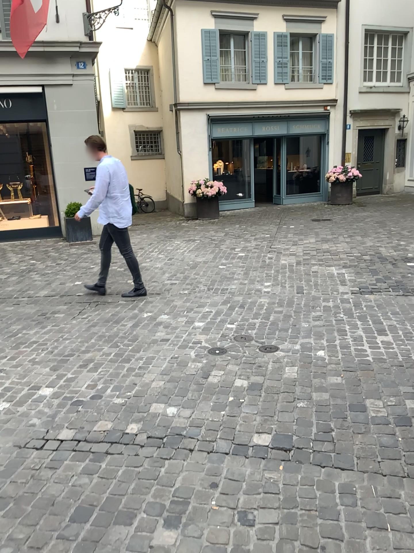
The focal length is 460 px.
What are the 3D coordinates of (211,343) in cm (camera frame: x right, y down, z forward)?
(4, 62, 393)

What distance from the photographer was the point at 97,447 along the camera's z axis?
8.63 ft

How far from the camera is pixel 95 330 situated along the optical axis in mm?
4352

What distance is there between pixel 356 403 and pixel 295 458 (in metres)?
0.67

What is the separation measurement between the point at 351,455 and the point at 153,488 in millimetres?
1053

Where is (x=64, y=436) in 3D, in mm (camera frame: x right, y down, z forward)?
(-845, 989, 2748)

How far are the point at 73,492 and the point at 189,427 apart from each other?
77 cm

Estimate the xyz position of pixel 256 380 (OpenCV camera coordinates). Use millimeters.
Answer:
(358, 776, 3256)

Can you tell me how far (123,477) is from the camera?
2.36 meters

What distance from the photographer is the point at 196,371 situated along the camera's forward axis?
3.44 meters

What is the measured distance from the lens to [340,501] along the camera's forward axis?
2.13 metres

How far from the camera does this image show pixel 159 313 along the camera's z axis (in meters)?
4.76

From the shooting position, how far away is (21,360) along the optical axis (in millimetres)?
3785

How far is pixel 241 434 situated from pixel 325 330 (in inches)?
66.0

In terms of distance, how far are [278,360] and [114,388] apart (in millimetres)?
1244

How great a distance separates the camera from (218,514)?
2.07 metres

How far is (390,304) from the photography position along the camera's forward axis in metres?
4.62
